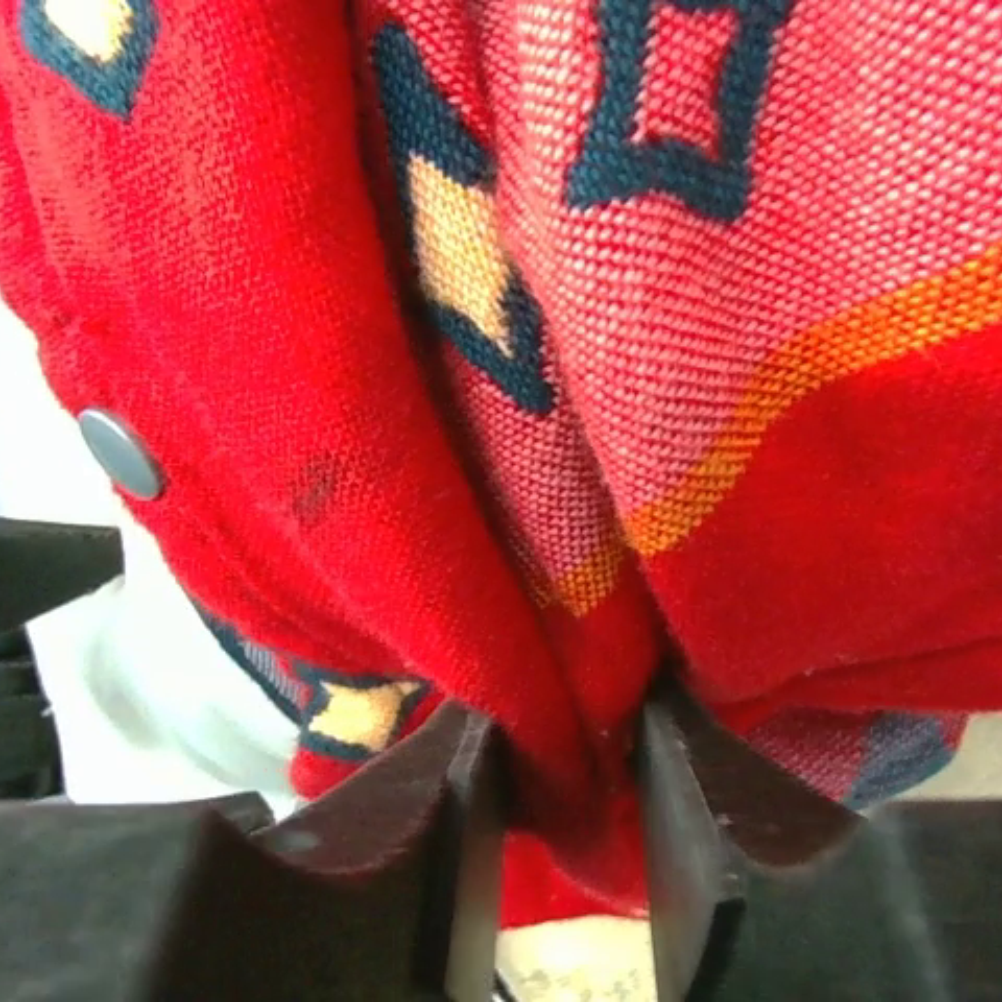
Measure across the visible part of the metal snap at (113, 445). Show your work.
Physical size ≈ 1.4 cm
Opposite edges: (87, 410), (154, 498)
Size in the image = √((154 - 87)² + (498 - 410)²) = 111 px
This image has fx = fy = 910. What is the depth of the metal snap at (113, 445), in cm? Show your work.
Distance = focal length · physical size / size in the image = 910 · 1.4 / 111 = 11.5 cm
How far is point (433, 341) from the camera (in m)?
0.088
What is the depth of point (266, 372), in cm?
8.6
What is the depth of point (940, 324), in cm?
7.7
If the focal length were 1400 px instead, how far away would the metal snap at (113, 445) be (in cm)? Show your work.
Distance = focal length · physical size / size in the image = 1400 · 1.4 / 111 = 17.7 cm
